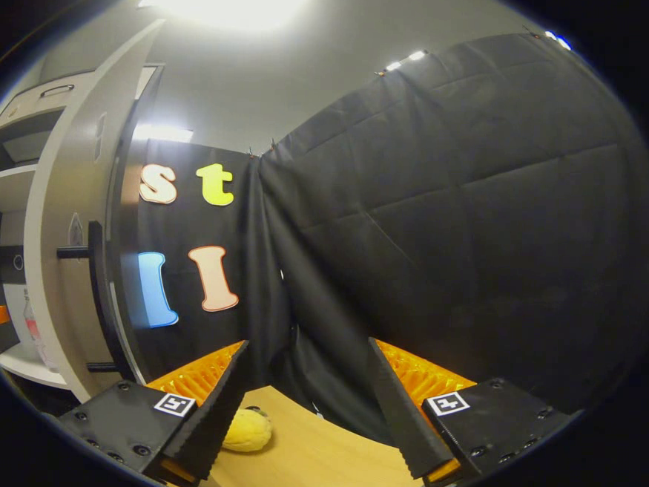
Distance from camera: which is greater, pixel column 211, row 407 or pixel column 426, row 112? Reply in plain English.
Answer: Pixel column 426, row 112 lies farther out.
From the camera, how far is pixel column 160, row 321 in m? Reply in plain English.
Answer: 0.60 meters, roughly.
How far into the scene is pixel column 304, row 397, counting from the camera in m? Reply in plain English.
Answer: Approximately 0.89 meters.
Which one is more distant from the lens: pixel column 469, row 304 or pixel column 342, row 240? Reply in plain English.
Answer: The farther one is pixel column 342, row 240.
How much is the distance from pixel column 342, row 240 to pixel column 469, row 304 in m? Reply in plain English.
Answer: Estimated: 0.50 meters.
In the actual world, pixel column 426, row 112 is how far from pixel column 211, row 407 in m? Reply in plain English.
Answer: Looks like 0.85 meters.
